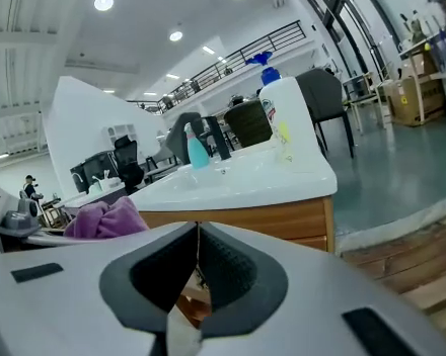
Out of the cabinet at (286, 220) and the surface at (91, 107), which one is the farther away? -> The surface at (91, 107).
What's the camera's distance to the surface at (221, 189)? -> About 0.29 meters.
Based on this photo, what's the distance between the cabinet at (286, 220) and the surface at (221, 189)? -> About 0.12 meters.
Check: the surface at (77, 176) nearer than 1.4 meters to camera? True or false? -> False.
